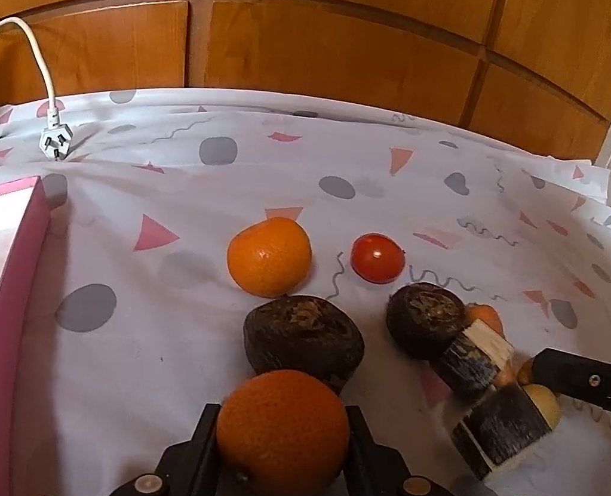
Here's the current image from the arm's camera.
Quick one: depth of pixel (85, 483)? (in centimeters) Return JSON. Answer: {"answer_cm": 8.4}
What's the range from the camera to the red tomato at pixel (378, 258)? (in centimeters) Return JSON. Answer: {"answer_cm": 19.7}
Which is nearer to us in this shot, pixel (25, 172) or pixel (386, 187)? Return JSON. Answer: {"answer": "pixel (25, 172)"}
How far into the scene is pixel (26, 420), counting from the camera? (in centimeters) Return JSON. Answer: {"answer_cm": 9.4}
Compute the depth of pixel (305, 413) in camera coordinates. (in centimeters) Return JSON. Answer: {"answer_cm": 8.8}
is pixel (411, 104) further away than 30 cm from cam
Return JSON. Answer: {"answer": true}
